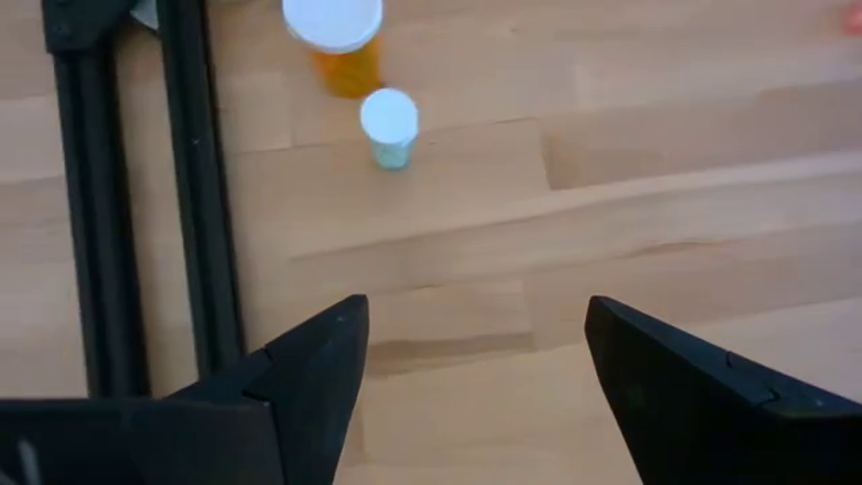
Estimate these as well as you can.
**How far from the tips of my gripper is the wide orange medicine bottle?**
16.7 cm.

